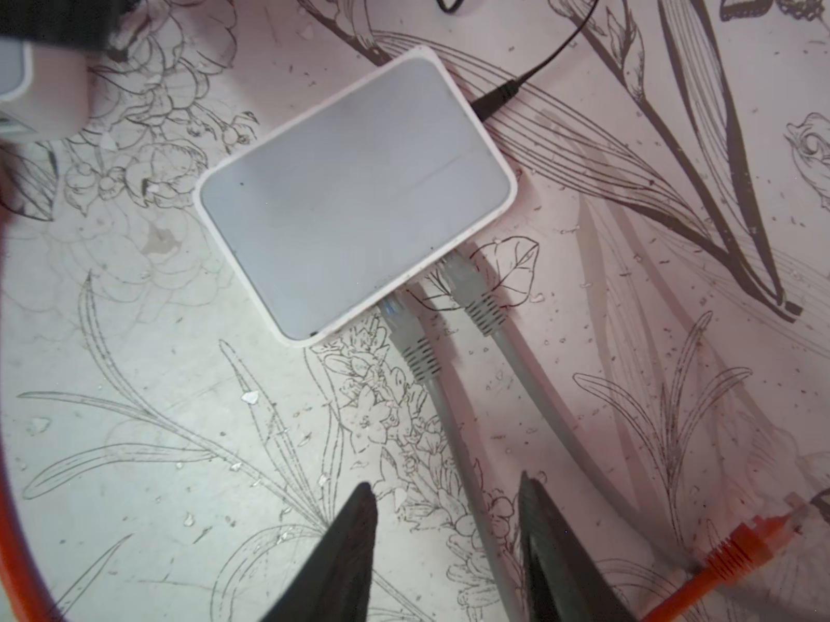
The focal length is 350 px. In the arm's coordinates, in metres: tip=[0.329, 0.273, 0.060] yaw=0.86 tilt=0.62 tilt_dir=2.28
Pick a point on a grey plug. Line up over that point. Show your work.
Grey plug: at (408, 335)
Where the gripper would land: (430, 453)
Offset right in the image ≈ -0.010 m
Offset up in the image ≈ 0.044 m
Image right, in the arm's axes = (cos(yaw), sin(yaw)) = (cos(0.86), sin(0.86)) = (0.652, 0.758)
Image up, in the arm's axes = (-sin(yaw), cos(yaw)) = (-0.758, 0.652)
Move = offset right × image right + offset up × image up = -0.010 × (0.652, 0.758) + 0.044 × (-0.758, 0.652) = (-0.040, 0.021) m
Target = tip + move = (0.329, 0.273) + (-0.040, 0.021) = (0.289, 0.294) m
Length of the move = √((-0.040)² + 0.021²) = 0.045 m
Lined up to begin with (within 0.02 m)? 0.045 ≥ 0.02, so no
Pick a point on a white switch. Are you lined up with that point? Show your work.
White switch: at (354, 187)
Where the gripper would land: (430, 453)
Offset right in the image ≈ -0.031 m
Offset up in the image ≈ 0.094 m
Image right, in the arm's axes = (cos(yaw), sin(yaw)) = (cos(0.86), sin(0.86)) = (0.652, 0.758)
Image up, in the arm's axes = (-sin(yaw), cos(yaw)) = (-0.758, 0.652)
Move = offset right × image right + offset up × image up = -0.031 × (0.652, 0.758) + 0.094 × (-0.758, 0.652) = (-0.091, 0.038) m
Target = tip + move = (0.329, 0.273) + (-0.091, 0.038) = (0.238, 0.311) m
Length of the move = √((-0.091)² + 0.038²) = 0.099 m
Lined up (within 0.02 m)? 0.099 ≥ 0.02, so no
